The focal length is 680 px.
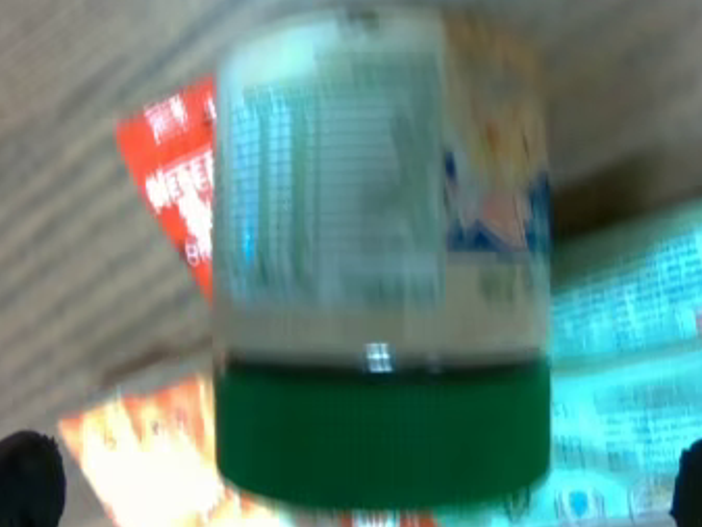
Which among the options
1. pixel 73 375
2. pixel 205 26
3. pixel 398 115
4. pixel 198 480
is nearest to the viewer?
pixel 398 115

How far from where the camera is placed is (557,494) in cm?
17.2

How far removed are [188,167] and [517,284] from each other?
0.102 meters

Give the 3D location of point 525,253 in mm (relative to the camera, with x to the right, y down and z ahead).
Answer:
(31, -2, 117)

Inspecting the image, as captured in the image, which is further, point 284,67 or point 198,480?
point 198,480

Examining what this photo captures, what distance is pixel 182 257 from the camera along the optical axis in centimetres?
19.5

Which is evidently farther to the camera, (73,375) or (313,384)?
(73,375)

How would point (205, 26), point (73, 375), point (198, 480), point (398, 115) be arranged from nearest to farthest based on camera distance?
1. point (398, 115)
2. point (205, 26)
3. point (198, 480)
4. point (73, 375)

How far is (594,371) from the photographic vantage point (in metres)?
0.165

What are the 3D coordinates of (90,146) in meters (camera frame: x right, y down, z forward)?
(-0.072, -0.033, 0.188)

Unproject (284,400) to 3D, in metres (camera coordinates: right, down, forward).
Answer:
(-0.011, 0.022, 0.113)

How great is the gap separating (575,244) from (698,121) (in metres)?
0.042

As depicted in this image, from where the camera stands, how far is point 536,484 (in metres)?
0.121

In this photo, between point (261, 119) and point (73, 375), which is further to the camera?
point (73, 375)

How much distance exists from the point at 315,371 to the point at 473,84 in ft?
0.176

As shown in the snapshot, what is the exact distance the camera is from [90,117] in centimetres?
18.5

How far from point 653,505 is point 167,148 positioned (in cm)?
15.4

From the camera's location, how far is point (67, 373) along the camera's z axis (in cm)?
21.7

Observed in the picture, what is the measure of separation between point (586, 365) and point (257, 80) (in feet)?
0.347

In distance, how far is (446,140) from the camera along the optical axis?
0.108 m

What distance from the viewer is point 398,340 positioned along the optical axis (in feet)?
0.357

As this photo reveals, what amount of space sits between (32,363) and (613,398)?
0.173 m

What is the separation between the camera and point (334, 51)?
108 mm
